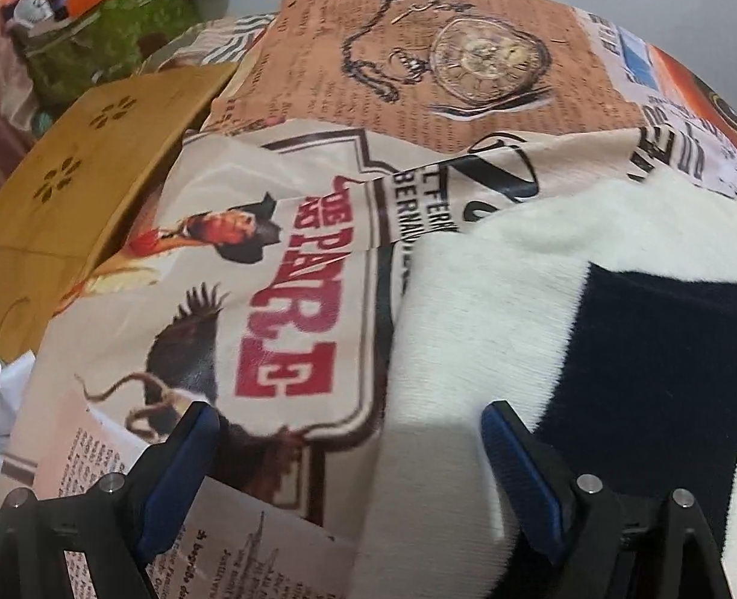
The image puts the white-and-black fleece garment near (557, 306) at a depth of twelve centimetres.
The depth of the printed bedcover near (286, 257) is twenty centimetres.
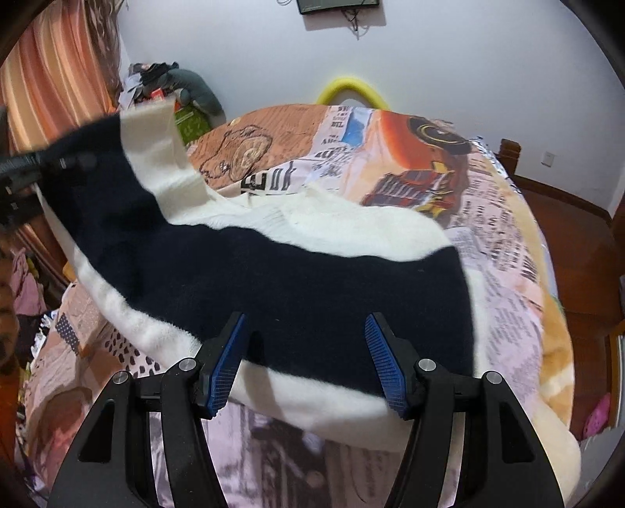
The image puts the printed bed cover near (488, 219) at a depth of twenty-one centimetres.
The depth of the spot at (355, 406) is ten centimetres.
